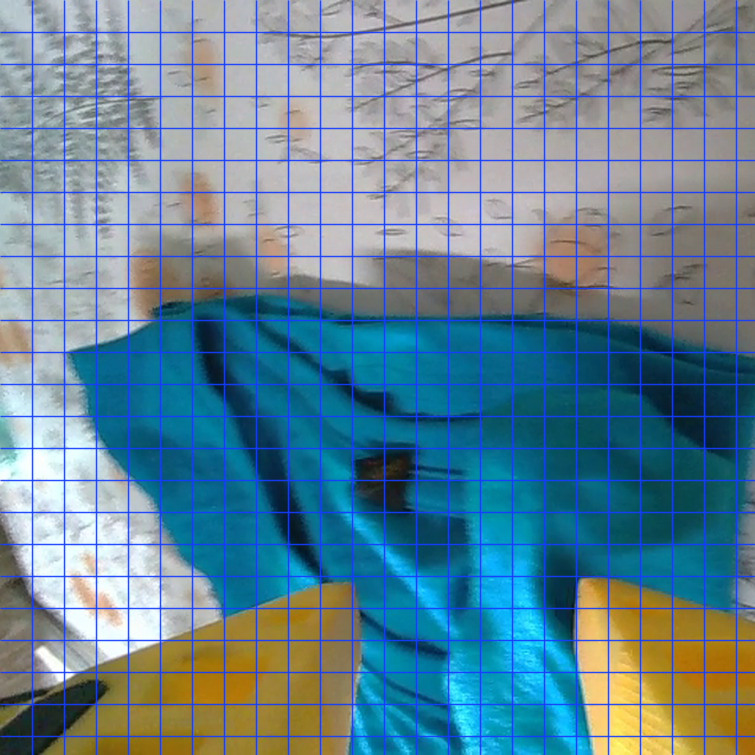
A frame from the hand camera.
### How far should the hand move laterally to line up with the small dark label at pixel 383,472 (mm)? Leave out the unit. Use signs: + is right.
-21

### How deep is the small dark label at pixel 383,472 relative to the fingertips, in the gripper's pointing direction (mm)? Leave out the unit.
63

